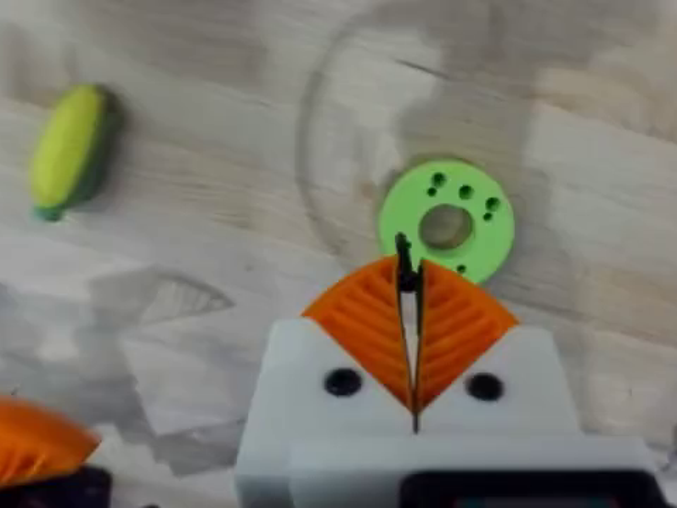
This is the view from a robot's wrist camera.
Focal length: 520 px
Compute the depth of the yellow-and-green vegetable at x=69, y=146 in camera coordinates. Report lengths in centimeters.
31.3 cm.

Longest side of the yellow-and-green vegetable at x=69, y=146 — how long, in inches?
3.6 in.

